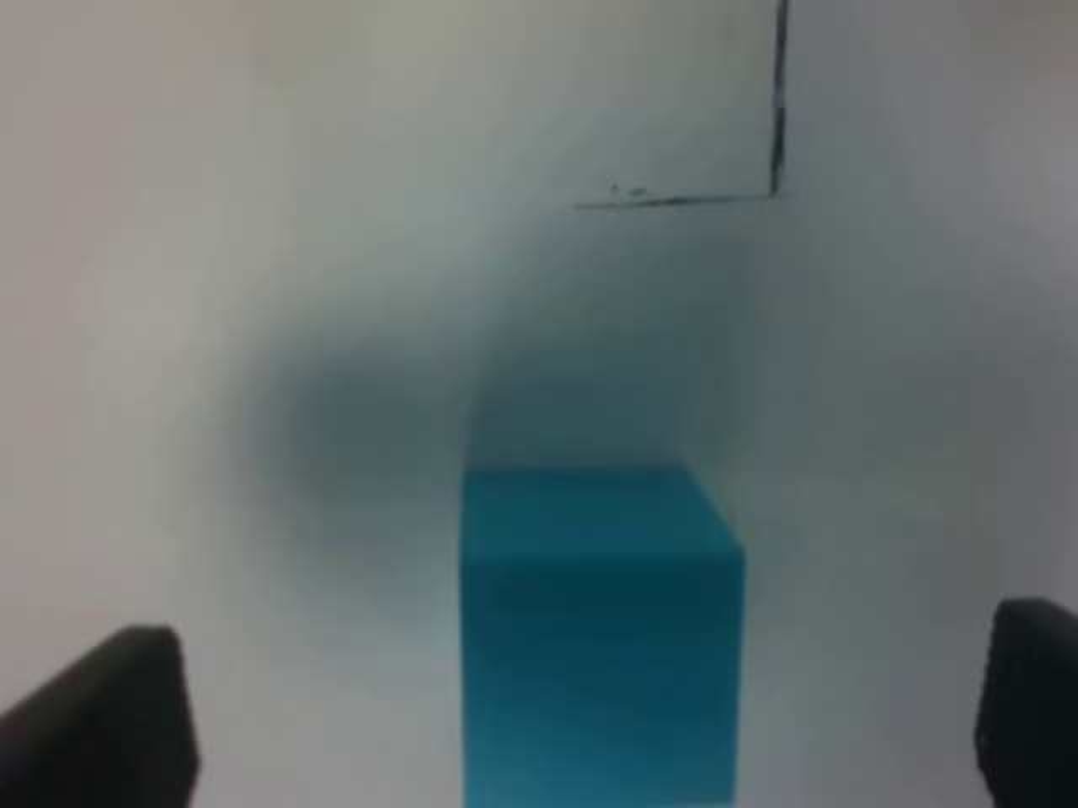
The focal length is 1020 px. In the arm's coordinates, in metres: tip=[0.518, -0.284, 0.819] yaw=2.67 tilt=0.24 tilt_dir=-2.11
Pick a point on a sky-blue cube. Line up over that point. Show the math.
Sky-blue cube: at (598, 605)
Where the gripper would land: (553, 603)
Error right in the picture ~ 0.006 m
Error up in the picture ~ 0.000 m
Picture right, in the arm's axes = (cos(yaw), sin(yaw)) = (cos(2.67), sin(2.67)) = (-0.891, 0.454)
Picture up, in the arm's axes = (-sin(yaw), cos(yaw)) = (-0.454, -0.891)
Move = error right * picture right + error up * picture up = 0.006 * (-0.891, 0.454) + 0.000 * (-0.454, -0.891) = (-0.005, 0.003) m
New position = tip + move = (0.518, -0.284) + (-0.005, 0.003) = (0.513, -0.281) m
Distance to move = sqrt((-0.005)**2 + 0.003**2) = 0.006 m
Lined up to begin with (within 0.02 m)? 0.006 < 0.02, so yes
